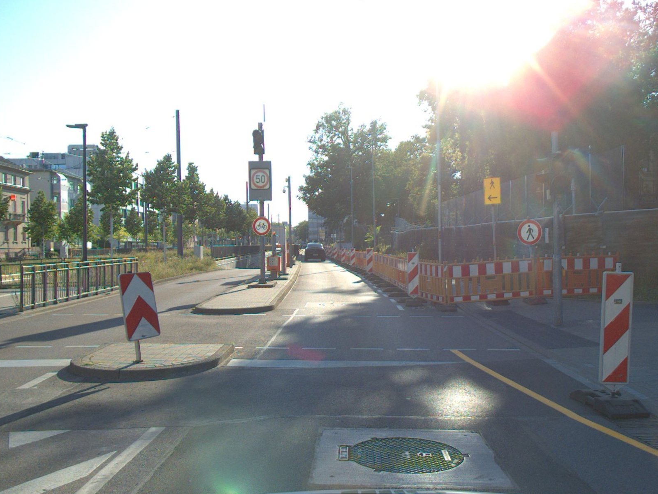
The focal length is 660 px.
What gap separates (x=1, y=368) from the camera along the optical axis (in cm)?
850

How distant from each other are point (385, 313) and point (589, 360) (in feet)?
21.3

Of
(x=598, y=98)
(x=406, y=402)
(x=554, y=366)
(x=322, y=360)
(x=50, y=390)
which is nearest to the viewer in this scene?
(x=406, y=402)

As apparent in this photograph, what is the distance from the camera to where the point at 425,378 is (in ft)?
25.4

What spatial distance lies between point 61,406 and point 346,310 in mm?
9644

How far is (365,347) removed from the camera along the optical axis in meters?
10.1

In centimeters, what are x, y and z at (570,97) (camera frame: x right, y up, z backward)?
(1249, 736, -3385)

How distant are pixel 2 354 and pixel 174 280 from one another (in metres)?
18.7

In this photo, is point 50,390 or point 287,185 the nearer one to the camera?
point 50,390

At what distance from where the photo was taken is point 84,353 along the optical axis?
9.45 metres

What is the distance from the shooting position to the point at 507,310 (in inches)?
584

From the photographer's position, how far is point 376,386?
23.8ft

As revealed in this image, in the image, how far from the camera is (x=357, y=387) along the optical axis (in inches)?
285

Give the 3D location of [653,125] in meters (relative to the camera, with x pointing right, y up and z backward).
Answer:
(33.87, 12.10, -67.79)

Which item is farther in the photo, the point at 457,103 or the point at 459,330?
the point at 457,103

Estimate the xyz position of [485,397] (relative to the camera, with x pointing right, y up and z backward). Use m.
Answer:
(1.64, -1.50, -6.90)

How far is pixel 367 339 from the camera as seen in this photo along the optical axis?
11010 mm

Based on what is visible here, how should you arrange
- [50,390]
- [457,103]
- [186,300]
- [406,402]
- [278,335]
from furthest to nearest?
[457,103] → [186,300] → [278,335] → [50,390] → [406,402]

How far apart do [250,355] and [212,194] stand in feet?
127

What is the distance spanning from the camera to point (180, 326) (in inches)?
488

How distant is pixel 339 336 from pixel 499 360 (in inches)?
125

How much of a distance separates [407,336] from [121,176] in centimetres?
1931

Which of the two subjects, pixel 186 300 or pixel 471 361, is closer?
pixel 471 361
